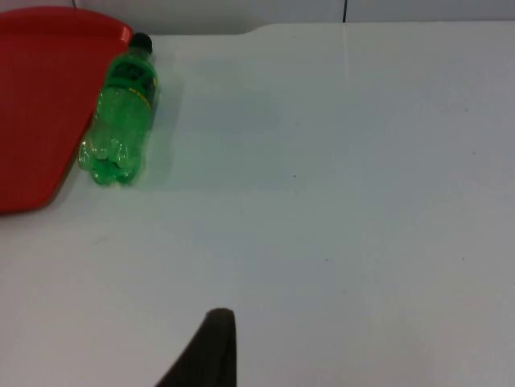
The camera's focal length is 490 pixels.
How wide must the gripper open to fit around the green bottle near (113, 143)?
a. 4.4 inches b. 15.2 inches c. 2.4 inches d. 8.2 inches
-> c.
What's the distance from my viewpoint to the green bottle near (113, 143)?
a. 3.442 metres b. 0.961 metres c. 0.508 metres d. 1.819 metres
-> c.
